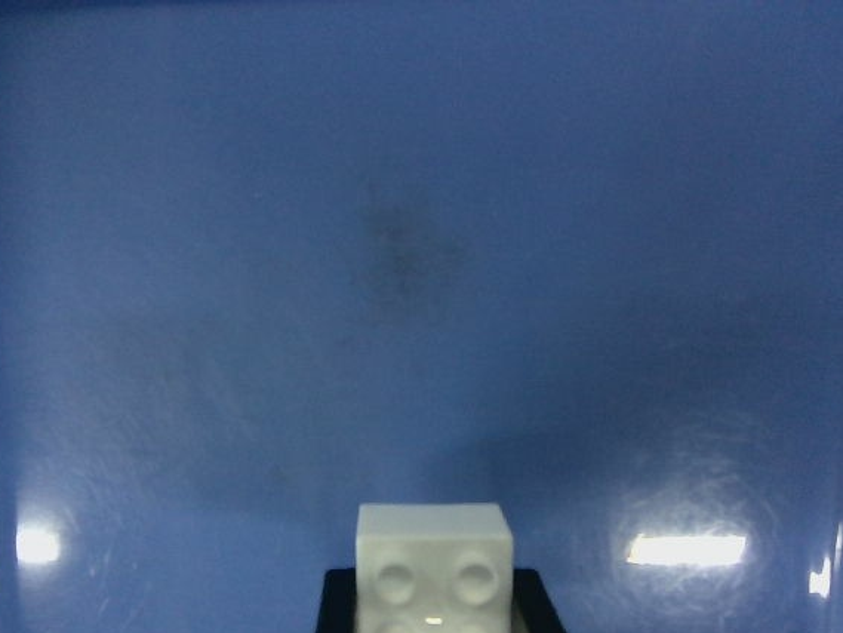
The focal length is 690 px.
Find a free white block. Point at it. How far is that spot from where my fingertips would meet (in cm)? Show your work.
Where the fingertips would meet: at (437, 605), depth ≈ 16.0 cm
Free white block: at (434, 562), depth ≈ 13.8 cm
Forward = object depth − fingertip depth = 13.8 − 16.0 = -2.2 cm
Right of the fingertips ≈ -0.2 cm
Down from the fingertips ≈ -1.6 cm
Total distance = √(forward² + right² + down²) = √((-2.2)² + (-0.2)² + (-1.6)²) = 2.7 cm
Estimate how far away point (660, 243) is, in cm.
16.3
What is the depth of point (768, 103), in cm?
15.7
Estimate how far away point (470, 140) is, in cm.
16.3
